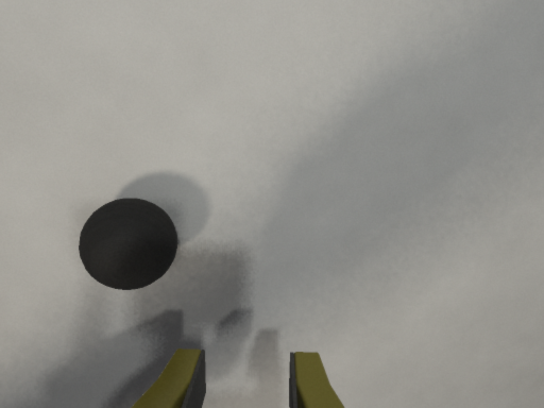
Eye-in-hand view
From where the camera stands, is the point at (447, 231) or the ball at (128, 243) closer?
The ball at (128, 243).

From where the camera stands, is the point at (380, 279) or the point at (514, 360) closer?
The point at (380, 279).

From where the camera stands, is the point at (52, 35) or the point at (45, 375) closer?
The point at (52, 35).

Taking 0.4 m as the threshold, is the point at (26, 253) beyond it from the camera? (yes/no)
No.

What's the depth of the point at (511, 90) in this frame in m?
About 0.189 m.

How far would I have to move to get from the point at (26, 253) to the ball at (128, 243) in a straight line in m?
About 0.077 m.

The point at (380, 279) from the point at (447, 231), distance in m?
About 0.053 m.

